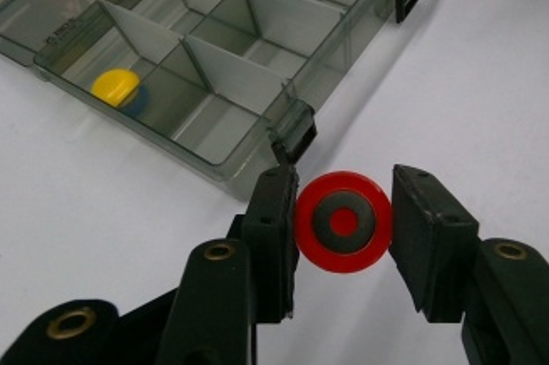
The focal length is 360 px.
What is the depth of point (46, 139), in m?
0.216
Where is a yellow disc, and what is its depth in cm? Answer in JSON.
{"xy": [116, 82], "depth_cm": 20.5}
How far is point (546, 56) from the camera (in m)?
0.203
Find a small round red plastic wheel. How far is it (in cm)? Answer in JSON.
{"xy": [342, 185], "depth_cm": 9.4}
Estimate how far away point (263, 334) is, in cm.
15.7
